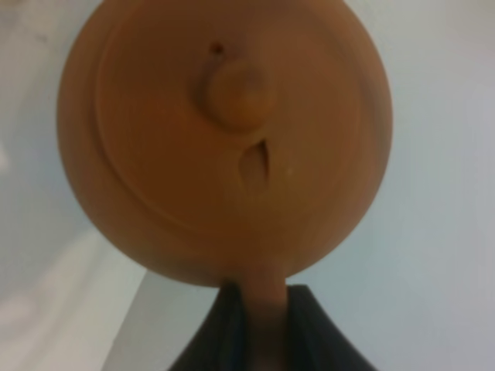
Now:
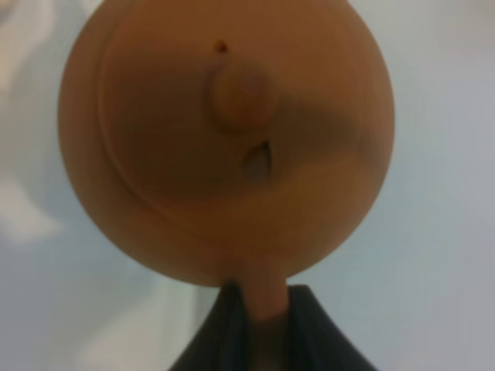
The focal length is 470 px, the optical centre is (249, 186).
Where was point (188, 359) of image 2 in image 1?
on the gripper
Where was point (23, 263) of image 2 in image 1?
[2, 214]
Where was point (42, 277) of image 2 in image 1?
[14, 233]
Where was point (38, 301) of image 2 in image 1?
[2, 255]
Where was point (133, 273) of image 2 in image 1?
[95, 255]
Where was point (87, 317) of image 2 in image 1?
[40, 285]
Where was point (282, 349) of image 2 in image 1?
on the gripper
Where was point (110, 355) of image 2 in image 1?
[47, 330]
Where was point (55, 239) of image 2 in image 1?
[39, 198]
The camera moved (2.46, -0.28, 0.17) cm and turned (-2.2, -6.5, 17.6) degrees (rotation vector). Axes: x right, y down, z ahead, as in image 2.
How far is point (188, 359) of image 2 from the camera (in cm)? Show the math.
In image 1: it moves with the camera, so can't triangulate
Estimated depth ≈ 8.3 cm
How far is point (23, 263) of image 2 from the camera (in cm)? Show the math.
In image 1: (2, 214)
Lens distortion: small
With the camera's turn undone = (2, 214) rotated by (2.2, 6.5, -17.6) degrees = (83, 257)
Disparity in x = 83 - 23 = 60 px
Pixels from centre = 83 - 249 = -166 px
Depth = (focal length * move right - pixels from centre * move ahead) / disparity = (470 * 2.46 - (-166) * 0.17) / 60 = (1156.2 - (-28.22)) / 60 = 1184.42 / 60 = 19.7 cm
